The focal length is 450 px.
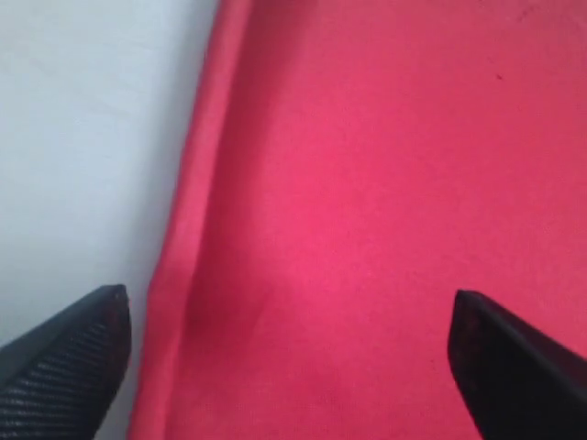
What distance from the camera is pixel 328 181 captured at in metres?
0.17

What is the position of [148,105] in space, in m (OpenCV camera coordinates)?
(-0.053, -0.035, 0.168)

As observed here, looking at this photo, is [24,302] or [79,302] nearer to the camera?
[79,302]

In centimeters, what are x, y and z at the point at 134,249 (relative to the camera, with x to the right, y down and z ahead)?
(-5.4, 1.7, 15.6)

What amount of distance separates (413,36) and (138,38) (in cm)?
11.2

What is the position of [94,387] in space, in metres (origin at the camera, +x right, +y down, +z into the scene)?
(-0.043, 0.041, 0.100)

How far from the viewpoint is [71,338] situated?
8.9 centimetres

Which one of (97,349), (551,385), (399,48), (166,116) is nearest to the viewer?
(551,385)

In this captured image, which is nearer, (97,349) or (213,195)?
(97,349)

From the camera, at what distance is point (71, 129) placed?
0.16 meters

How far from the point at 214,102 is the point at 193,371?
0.310ft

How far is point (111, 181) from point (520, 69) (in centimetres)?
17.7

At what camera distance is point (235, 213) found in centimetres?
16.3

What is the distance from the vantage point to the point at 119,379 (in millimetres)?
112

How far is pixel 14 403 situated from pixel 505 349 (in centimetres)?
9.0

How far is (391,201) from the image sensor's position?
0.18 metres

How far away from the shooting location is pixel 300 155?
173 mm

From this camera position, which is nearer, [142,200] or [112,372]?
[112,372]

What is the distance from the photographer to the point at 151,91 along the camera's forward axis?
170mm

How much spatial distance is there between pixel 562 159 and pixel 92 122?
191 mm

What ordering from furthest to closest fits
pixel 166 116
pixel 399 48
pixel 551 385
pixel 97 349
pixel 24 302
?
pixel 399 48 > pixel 166 116 > pixel 24 302 > pixel 97 349 > pixel 551 385

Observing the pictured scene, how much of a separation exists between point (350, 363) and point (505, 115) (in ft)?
0.40

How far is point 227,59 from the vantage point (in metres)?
0.17
